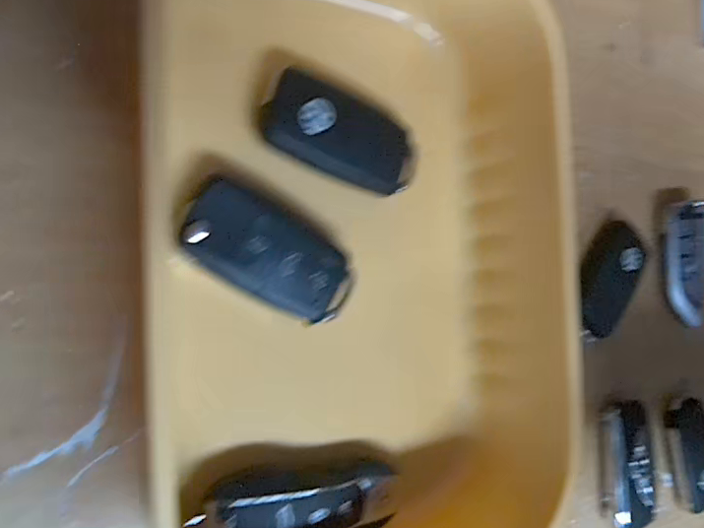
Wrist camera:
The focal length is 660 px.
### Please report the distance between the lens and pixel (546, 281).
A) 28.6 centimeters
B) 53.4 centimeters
A

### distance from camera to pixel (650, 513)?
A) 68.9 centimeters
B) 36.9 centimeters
B

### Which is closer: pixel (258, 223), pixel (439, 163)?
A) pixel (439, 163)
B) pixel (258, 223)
B

